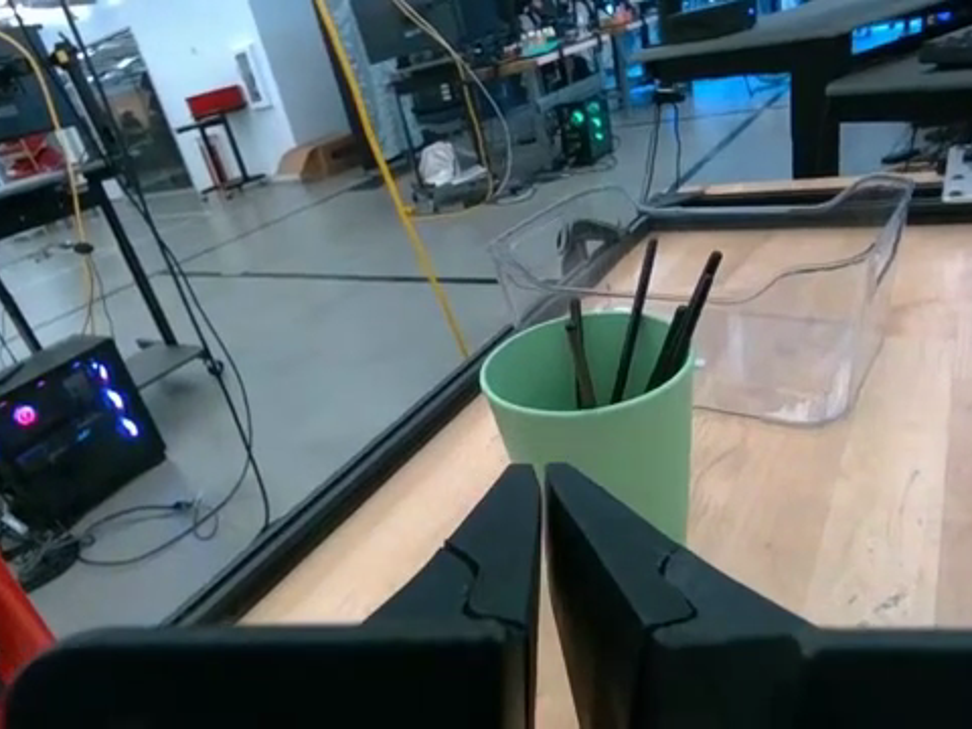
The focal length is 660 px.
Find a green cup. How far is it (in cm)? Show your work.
Location: (622, 442)
Endpoints: (499, 428), (691, 428)
Apparent size = 691 - 499 = 192 px
True size ≈ 7.6 cm
Depth = focal length * true size / apparent size = 660 * 7.6 / 192 = 26.1 cm
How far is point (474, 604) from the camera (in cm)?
6.2
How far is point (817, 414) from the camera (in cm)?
38.9
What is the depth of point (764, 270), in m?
0.598
